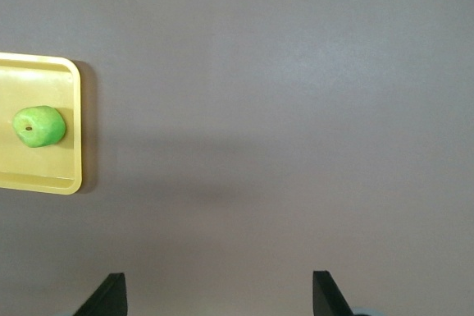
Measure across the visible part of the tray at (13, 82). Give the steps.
True span ~ 26.0 cm
Edges: (29, 55), (29, 190)
Apparent span = 190 - 55 = 135 px
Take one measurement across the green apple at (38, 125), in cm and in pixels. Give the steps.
True span ~ 7.0 cm
Edges: (35, 107), (43, 145)
Apparent span = sqrt((43 - 35)**2 + (145 - 107)**2) = 39 px
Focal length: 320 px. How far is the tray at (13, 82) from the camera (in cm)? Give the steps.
Depth = focal length * true span / apparent span = 320 * 26.0 / 135 = 61.6 cm
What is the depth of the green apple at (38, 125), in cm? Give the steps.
Depth = focal length * true span / apparent span = 320 * 7.0 / 39 = 57.4 cm
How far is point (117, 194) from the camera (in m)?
0.652
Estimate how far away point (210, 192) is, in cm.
63.3
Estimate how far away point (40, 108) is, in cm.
57.7
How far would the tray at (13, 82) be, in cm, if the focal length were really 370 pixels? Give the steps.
Depth = focal length * true span / apparent span = 370 * 26.0 / 135 = 71.3 cm
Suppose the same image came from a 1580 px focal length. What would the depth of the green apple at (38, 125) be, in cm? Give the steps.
Depth = focal length * true span / apparent span = 1580 * 7.0 / 39 = 283.6 cm
